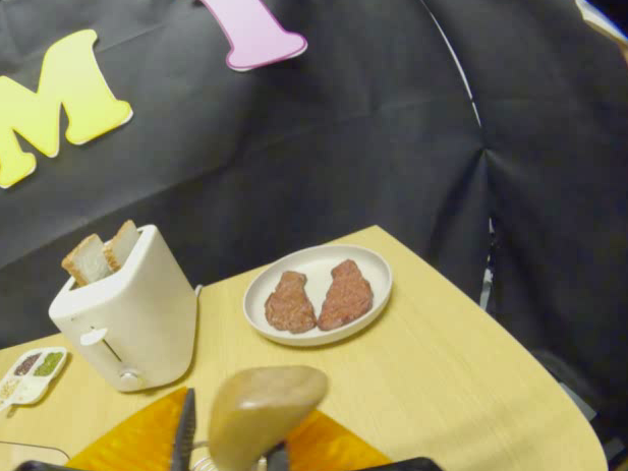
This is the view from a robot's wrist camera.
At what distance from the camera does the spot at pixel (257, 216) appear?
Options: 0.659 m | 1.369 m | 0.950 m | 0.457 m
0.659 m
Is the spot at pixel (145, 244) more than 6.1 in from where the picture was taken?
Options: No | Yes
Yes
